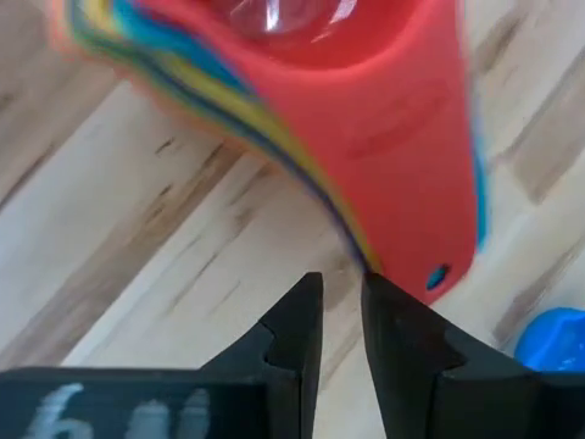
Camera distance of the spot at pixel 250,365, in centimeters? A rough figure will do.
6 cm from the camera.
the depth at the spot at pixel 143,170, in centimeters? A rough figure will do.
About 13 cm.
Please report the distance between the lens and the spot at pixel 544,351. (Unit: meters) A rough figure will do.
0.20 m or so.
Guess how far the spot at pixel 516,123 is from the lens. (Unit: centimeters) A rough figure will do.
About 18 cm.
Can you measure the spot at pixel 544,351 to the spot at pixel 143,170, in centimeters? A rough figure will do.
Best guess: 21 cm.
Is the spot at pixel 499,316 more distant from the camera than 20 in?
no
